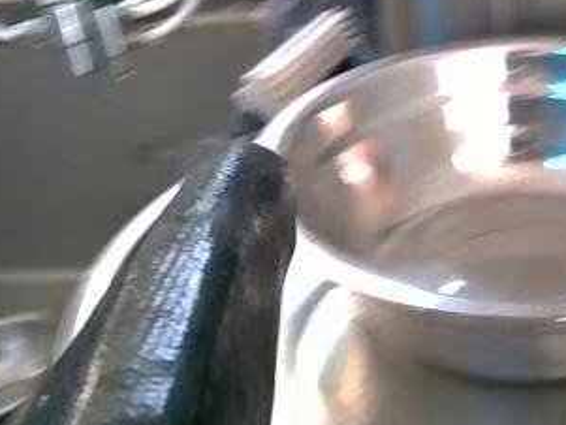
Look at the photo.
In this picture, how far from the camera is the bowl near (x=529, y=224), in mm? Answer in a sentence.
The bowl near (x=529, y=224) sits 197 millimetres from the camera.

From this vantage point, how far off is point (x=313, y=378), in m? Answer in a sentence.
Relative to the camera, point (x=313, y=378) sits at a depth of 0.192 metres.

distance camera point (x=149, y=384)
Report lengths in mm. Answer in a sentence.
Point (x=149, y=384) appears at a camera distance of 58 millimetres.

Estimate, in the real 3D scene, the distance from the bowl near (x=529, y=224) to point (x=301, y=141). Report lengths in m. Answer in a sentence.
From the bowl near (x=529, y=224) to point (x=301, y=141) it is 0.069 metres.

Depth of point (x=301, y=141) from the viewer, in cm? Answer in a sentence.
In camera coordinates, point (x=301, y=141) has a depth of 21.8 centimetres.

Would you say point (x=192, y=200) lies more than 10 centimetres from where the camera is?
no

